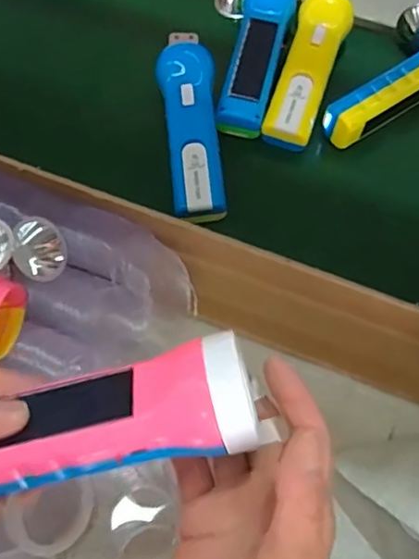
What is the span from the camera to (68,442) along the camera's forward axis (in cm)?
25.7

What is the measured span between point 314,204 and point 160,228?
17.7 centimetres

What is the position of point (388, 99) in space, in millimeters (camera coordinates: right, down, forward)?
(156, -157, 493)

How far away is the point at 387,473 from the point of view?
1.187 ft

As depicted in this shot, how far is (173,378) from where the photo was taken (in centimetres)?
26.2

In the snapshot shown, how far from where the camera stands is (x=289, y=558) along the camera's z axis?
0.744ft

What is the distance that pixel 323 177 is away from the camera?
0.542 metres

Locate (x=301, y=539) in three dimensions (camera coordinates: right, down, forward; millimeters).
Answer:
(35, 98, 227)

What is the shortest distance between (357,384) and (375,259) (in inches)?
6.03

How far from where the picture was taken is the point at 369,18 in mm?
581

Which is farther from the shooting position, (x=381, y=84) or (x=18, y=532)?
(x=381, y=84)

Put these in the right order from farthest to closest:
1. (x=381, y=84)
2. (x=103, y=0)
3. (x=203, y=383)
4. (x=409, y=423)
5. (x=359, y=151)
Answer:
(x=103, y=0)
(x=359, y=151)
(x=381, y=84)
(x=409, y=423)
(x=203, y=383)

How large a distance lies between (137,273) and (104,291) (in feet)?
0.092

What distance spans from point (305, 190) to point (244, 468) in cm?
31.4

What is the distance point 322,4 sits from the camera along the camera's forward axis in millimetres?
530

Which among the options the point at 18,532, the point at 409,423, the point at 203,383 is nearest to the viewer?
the point at 203,383

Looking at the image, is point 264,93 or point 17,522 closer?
point 17,522

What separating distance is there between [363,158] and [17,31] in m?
0.413

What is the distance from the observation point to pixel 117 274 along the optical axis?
42.2 cm

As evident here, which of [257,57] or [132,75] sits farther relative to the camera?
[132,75]

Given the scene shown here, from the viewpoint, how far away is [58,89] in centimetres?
65.9

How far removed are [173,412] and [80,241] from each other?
20.4 centimetres

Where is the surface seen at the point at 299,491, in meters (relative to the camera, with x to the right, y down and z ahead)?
(0.035, 0.082, 0.231)
